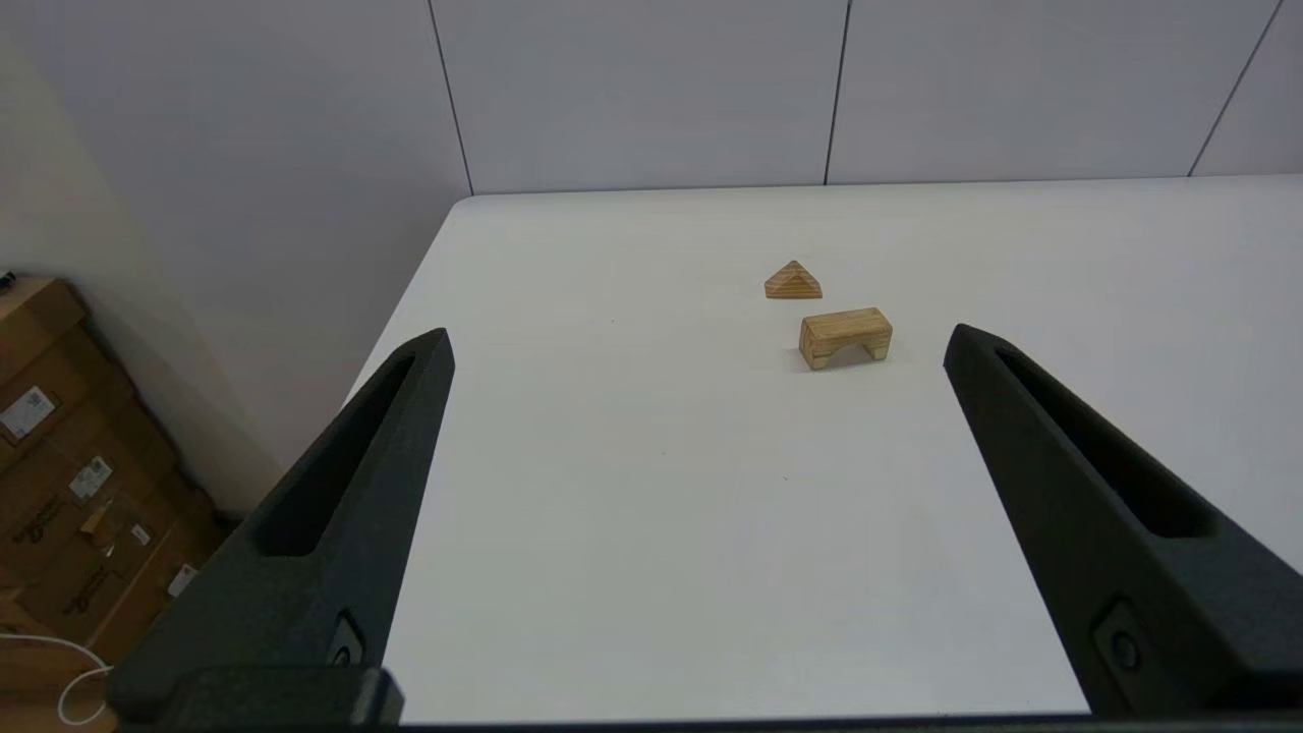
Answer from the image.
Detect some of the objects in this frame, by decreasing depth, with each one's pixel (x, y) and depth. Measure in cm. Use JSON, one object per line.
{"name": "brown cardboard box", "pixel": [165, 574], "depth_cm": 109.7}
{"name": "brown cardboard box", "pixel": [79, 588], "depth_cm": 93.6}
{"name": "brown cardboard box", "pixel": [48, 496], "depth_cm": 87.7}
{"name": "brown cardboard box", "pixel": [44, 392], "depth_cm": 86.0}
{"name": "brown cardboard box", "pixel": [35, 312], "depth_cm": 84.2}
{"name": "brown cardboard box", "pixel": [21, 486], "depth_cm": 84.0}
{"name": "wooden triangle block", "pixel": [792, 281], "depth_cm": 55.8}
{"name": "wooden bridge block", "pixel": [822, 336], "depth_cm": 47.1}

